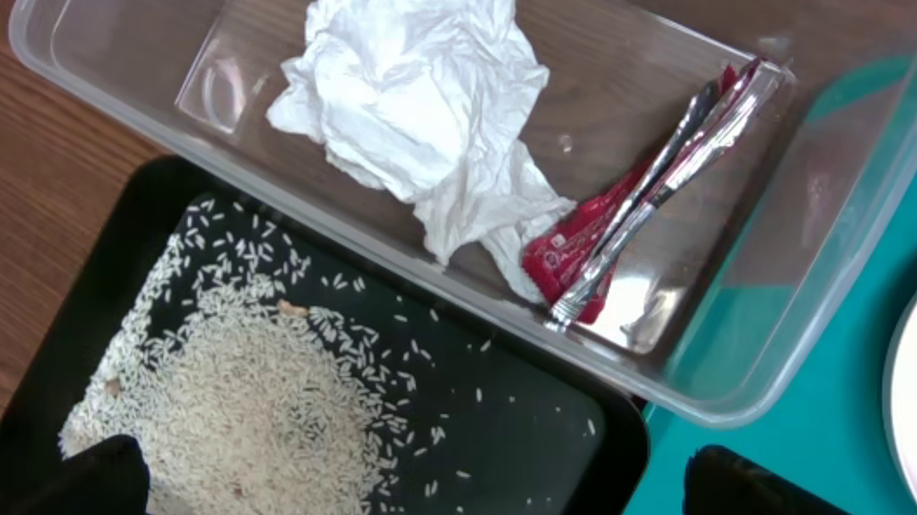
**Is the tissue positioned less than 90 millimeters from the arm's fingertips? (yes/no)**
no

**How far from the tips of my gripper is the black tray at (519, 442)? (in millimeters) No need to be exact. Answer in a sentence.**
The distance separating the black tray from the fingertips is 199 millimeters.

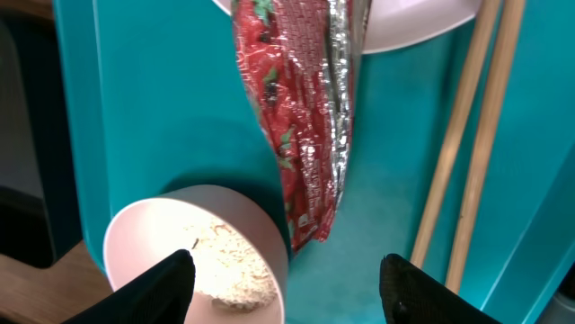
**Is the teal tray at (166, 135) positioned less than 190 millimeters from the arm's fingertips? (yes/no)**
yes

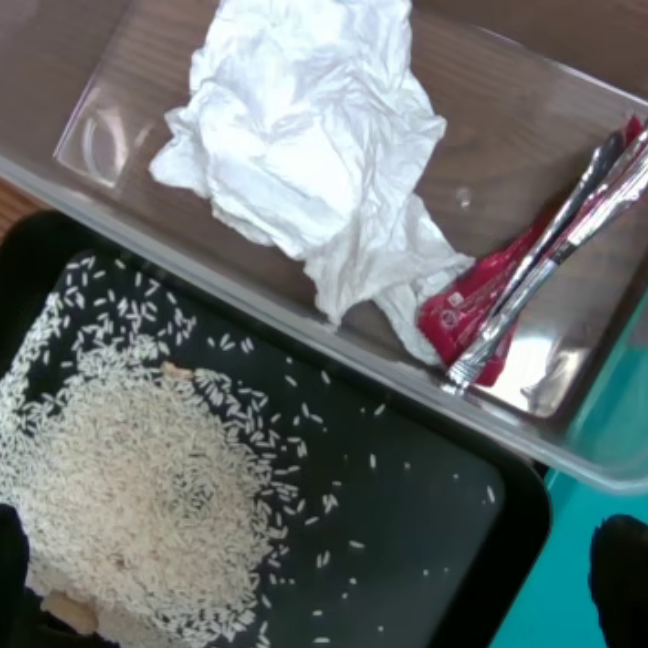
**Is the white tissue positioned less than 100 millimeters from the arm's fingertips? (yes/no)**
no

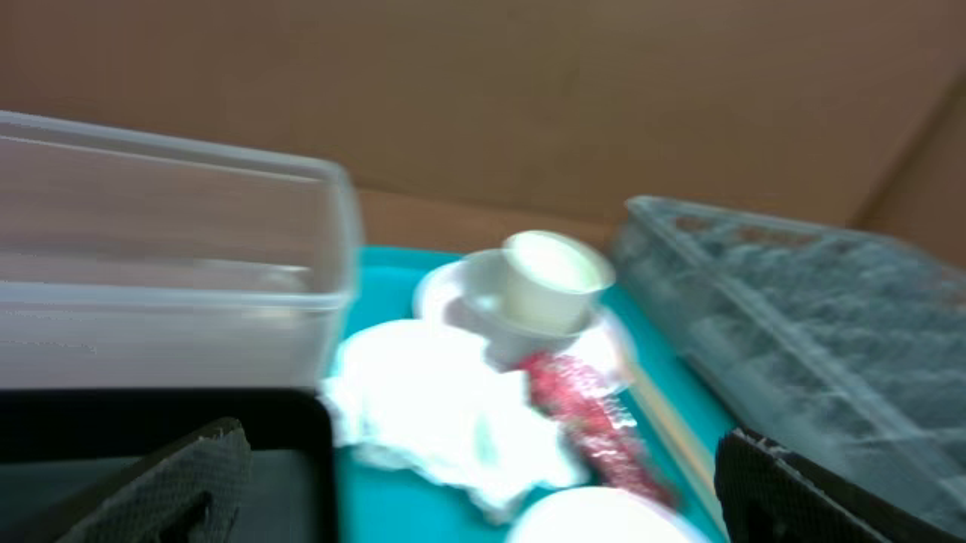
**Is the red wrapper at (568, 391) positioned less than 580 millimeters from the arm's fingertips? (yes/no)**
yes

